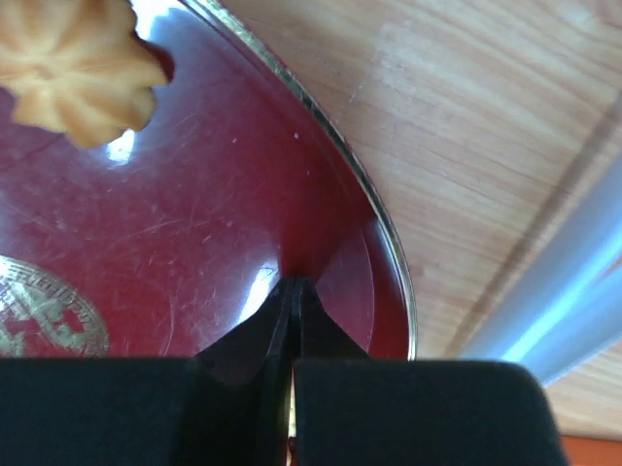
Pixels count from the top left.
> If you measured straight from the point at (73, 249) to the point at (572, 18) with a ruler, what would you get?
16.4 cm
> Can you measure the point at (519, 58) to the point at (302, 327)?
9.1 cm
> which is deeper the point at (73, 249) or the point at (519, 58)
the point at (73, 249)
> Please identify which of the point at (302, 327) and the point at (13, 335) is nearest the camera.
the point at (302, 327)
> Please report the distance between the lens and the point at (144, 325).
16.3 cm
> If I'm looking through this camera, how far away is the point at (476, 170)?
12.9 cm
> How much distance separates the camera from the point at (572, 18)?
10.5 cm
